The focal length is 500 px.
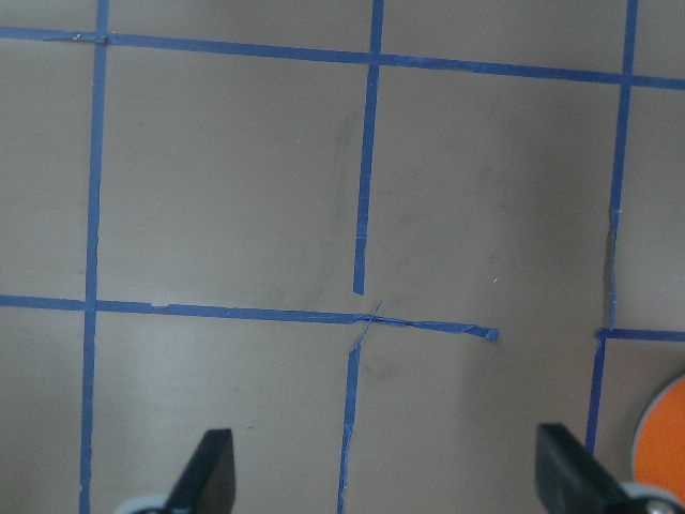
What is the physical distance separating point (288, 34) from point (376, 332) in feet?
0.929

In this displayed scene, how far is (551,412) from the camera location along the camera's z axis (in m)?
0.480

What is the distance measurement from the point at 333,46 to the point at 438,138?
126mm

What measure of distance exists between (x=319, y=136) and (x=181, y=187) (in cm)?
13.4

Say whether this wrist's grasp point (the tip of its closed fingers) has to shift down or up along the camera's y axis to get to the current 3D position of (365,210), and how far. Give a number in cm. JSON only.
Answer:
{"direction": "up", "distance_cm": 10.2}

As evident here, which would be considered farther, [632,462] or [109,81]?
[632,462]

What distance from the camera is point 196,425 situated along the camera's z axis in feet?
1.527

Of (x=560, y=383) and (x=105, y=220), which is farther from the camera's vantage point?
(x=560, y=383)

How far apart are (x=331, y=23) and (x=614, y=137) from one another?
28.4 centimetres

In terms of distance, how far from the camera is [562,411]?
481 mm

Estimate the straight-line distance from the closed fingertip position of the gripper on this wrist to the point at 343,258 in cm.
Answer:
30.7

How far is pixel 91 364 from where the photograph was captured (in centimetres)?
45.7

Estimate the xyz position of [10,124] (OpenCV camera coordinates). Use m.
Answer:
(-0.298, -0.120, 0.441)

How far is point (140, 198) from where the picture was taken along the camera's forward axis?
45.0 centimetres

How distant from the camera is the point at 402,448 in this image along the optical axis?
0.476m

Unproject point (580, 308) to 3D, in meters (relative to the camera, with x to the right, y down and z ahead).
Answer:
(0.227, 0.048, 0.475)

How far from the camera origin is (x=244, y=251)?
457 mm

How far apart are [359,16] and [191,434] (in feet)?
1.359

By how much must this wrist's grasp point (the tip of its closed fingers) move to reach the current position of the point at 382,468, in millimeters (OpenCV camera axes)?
(25, 143, 316)

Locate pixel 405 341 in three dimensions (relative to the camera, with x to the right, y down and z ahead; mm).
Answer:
(58, 78, 470)

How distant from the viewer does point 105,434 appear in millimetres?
462

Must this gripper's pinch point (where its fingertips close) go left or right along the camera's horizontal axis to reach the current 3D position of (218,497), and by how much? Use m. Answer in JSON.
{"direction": "left", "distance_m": 0.045}

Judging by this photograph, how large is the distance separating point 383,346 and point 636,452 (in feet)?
0.862

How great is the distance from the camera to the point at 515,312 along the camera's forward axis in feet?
1.551
